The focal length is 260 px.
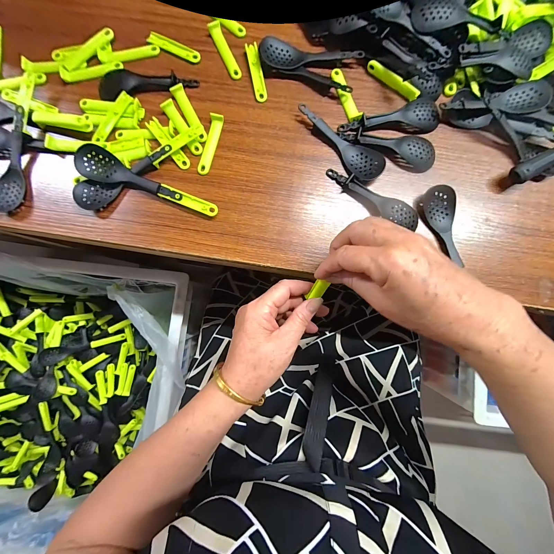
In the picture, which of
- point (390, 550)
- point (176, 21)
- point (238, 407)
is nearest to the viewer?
point (390, 550)

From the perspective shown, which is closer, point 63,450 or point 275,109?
point 275,109

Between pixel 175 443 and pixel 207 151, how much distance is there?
331mm

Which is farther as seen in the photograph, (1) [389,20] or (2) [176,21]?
(2) [176,21]

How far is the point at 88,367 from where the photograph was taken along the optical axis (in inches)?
24.48

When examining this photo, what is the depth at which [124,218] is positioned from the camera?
32.5cm

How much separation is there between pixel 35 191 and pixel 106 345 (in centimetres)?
43.9

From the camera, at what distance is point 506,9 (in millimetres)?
312

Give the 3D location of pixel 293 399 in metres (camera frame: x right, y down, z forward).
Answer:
(0.023, 0.174, 0.364)

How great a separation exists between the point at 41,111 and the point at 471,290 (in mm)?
528

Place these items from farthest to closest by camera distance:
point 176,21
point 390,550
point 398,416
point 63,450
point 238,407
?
1. point 63,450
2. point 398,416
3. point 176,21
4. point 238,407
5. point 390,550

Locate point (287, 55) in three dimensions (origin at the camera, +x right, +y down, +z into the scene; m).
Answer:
(0.014, -0.289, 0.333)

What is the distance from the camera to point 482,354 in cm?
19.5

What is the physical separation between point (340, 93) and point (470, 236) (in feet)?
0.804

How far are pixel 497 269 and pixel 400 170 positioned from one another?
169mm

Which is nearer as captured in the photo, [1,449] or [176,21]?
[176,21]

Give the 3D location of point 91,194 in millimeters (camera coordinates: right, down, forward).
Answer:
(-231, -104, 319)

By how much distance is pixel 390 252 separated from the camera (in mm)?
199

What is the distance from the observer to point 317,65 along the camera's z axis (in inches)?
13.16

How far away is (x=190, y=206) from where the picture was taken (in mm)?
311

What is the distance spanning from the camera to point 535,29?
0.314 m

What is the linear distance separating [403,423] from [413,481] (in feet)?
0.290

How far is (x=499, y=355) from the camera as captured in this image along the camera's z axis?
0.190 m
